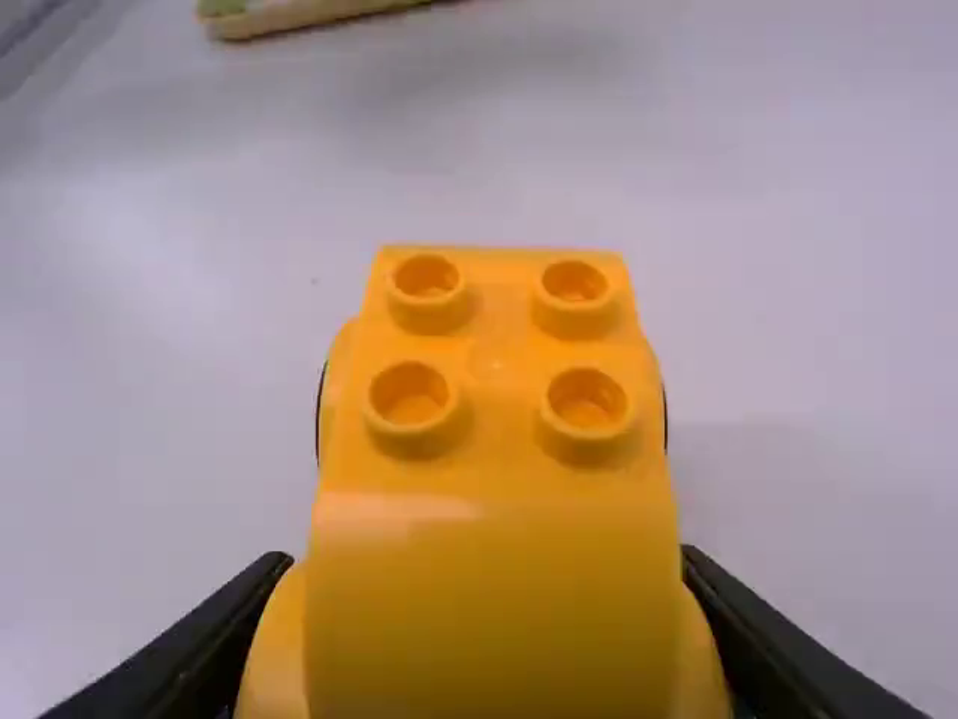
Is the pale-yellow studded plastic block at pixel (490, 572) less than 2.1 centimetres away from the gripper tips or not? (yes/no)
no
